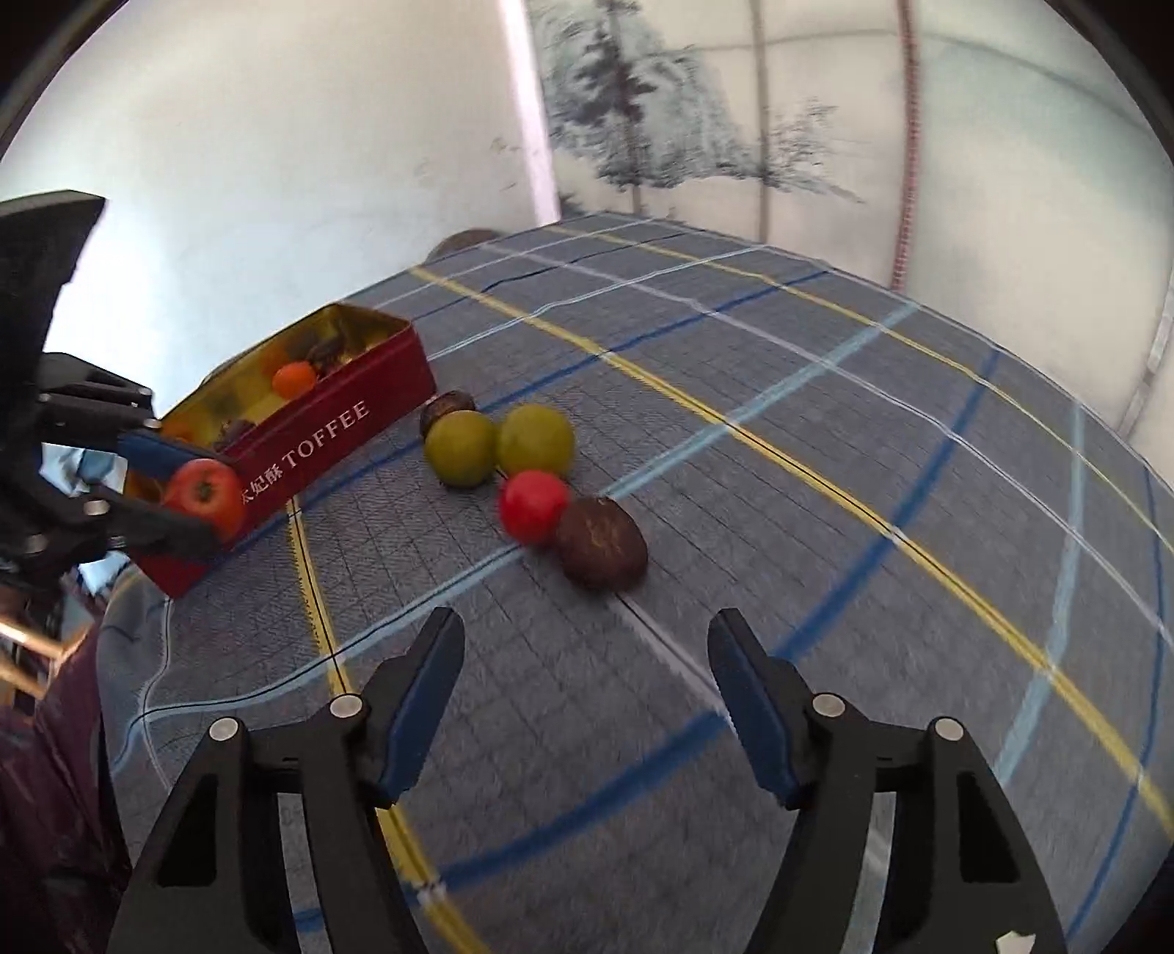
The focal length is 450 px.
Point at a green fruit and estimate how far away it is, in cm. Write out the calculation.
Position in the image: (462, 442)
Edge pixels: (459, 486), (461, 410)
Span in pixels = √((461 − 459)² + (486 − 410)²) = 76 px
Physical span ≈ 3.5 cm
Depth = focal length × physical span / span in pixels = 450 × 3.5 / 76 = 20.7 cm
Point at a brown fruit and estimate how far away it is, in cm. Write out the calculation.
Position in the image: (601, 548)
Edge pixels: (600, 497), (600, 590)
Span in pixels = 590 − 497 = 93 px
Physical span ≈ 3.4 cm
Depth = focal length × physical span / span in pixels = 450 × 3.4 / 93 = 16.5 cm
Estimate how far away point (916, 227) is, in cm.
49.3
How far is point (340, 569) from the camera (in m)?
0.188
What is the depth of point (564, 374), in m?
0.280
